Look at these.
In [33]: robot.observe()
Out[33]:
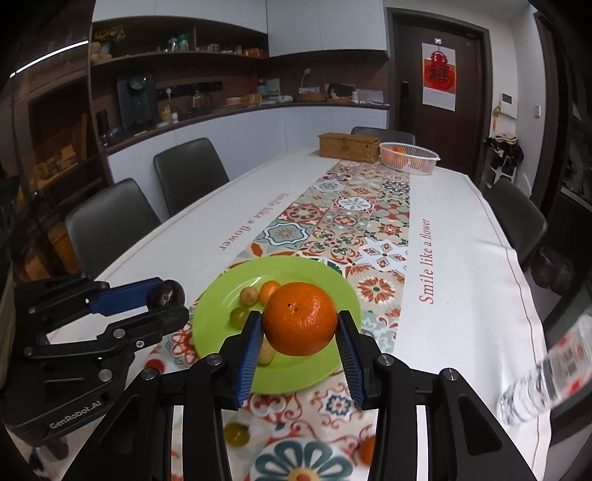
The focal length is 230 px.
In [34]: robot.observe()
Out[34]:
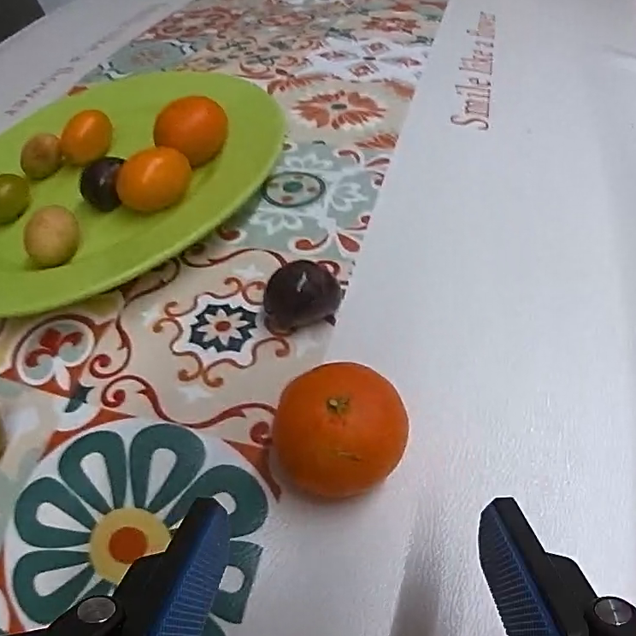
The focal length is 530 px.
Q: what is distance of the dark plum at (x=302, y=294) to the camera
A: 0.185m
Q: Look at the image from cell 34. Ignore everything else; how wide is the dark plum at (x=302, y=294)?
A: 0.030m
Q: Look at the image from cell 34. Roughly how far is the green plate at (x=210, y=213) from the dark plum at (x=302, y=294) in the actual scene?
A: 0.062m
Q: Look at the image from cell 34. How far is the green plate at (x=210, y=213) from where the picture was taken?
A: 0.210m
